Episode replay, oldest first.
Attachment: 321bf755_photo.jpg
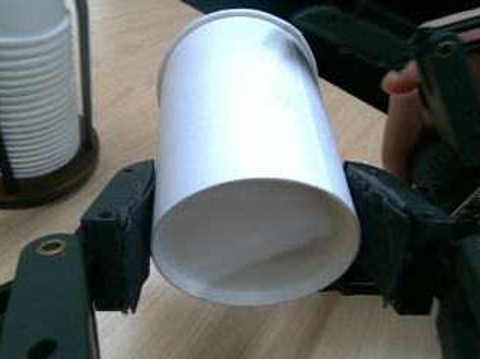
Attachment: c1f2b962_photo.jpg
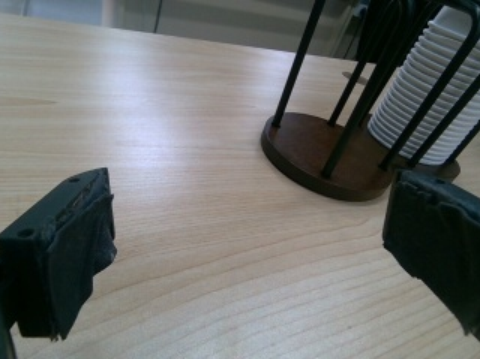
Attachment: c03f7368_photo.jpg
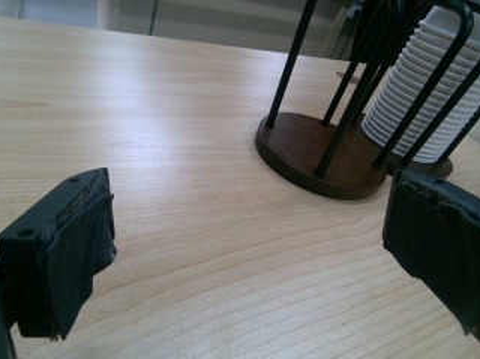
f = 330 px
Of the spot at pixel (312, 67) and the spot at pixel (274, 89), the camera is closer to the spot at pixel (274, 89).
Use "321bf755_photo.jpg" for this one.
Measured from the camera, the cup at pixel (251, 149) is 0.079 metres away.
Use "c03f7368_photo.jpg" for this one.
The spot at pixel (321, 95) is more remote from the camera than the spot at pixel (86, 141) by 0.207 metres.
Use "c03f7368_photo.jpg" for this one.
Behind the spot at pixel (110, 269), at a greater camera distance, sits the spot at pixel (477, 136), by 0.312 metres.
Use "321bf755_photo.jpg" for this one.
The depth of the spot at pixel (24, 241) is 0.196 metres.
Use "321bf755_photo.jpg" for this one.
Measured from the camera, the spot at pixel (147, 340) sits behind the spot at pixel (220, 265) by 0.087 metres.
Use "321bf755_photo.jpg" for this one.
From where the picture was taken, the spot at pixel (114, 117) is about 0.296 metres away.
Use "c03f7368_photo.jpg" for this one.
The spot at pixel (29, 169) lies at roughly 0.172 metres from the camera.
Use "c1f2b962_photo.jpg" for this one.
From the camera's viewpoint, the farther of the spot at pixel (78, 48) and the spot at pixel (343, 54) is the spot at pixel (343, 54).
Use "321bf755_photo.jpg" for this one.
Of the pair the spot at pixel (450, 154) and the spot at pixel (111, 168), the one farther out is the spot at pixel (111, 168).
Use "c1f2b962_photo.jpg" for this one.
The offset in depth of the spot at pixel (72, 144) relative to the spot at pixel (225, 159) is -0.036 metres.
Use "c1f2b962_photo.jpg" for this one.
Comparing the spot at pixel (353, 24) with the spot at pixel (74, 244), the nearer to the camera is the spot at pixel (74, 244).
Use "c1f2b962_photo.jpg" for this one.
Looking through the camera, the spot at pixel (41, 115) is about 0.210 metres away.
